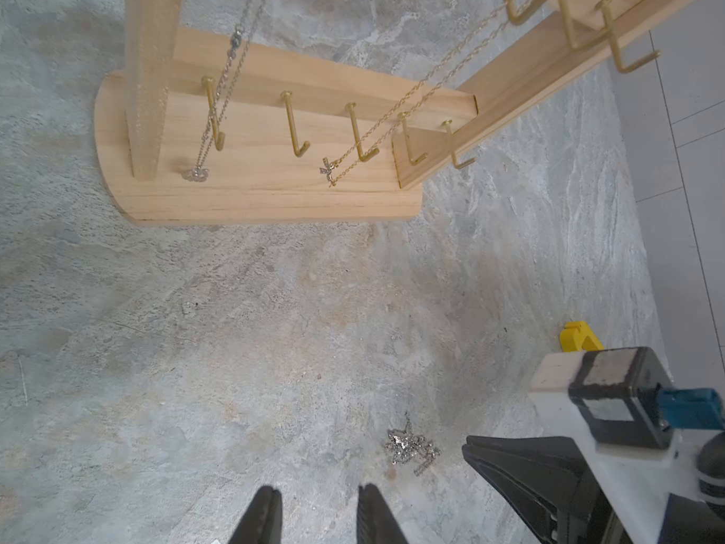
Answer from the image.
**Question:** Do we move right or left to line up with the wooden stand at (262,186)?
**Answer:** Left.

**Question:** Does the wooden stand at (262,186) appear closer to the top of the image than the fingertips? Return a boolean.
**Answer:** True.

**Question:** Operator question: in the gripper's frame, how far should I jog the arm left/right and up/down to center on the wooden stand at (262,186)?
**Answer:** Left: 1.6 inches, up: 1.6 inches.

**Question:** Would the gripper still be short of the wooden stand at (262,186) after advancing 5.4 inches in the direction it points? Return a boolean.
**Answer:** True

